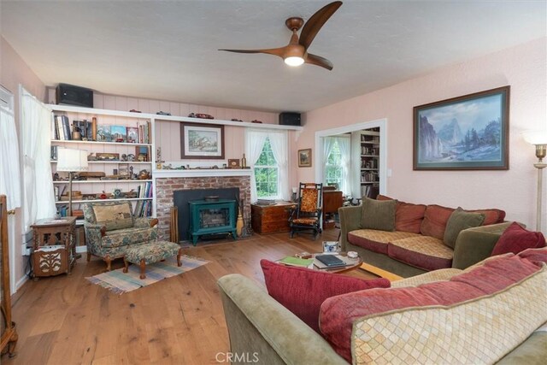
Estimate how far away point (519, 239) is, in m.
1.831
